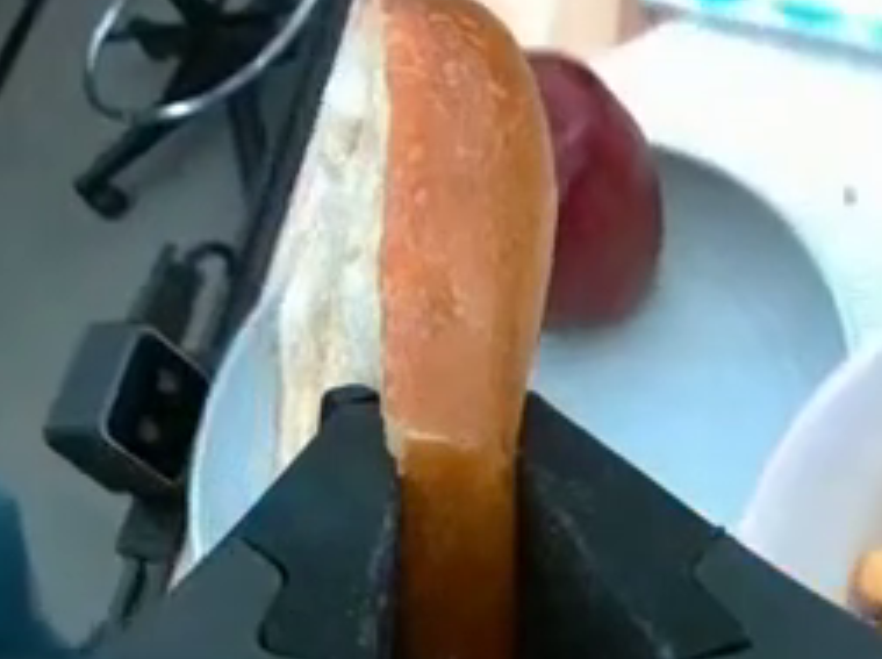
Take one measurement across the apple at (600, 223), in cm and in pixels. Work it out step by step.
Real size ≈ 6.7 cm
Edge pixels: (593, 75), (606, 322)
Size in pixels = √((606 − 593)² + (322 − 75)²) = 247 px
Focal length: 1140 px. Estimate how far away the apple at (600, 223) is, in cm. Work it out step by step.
Depth = focal length × real size ÷ size in pixels = 1140 × 6.7 ÷ 247 = 30.9 cm
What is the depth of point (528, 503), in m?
0.086
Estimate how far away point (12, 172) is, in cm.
209.9
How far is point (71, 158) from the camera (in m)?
2.018
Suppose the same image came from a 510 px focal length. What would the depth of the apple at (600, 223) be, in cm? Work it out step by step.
Depth = focal length × real size ÷ size in pixels = 510 × 6.7 ÷ 247 = 13.8 cm
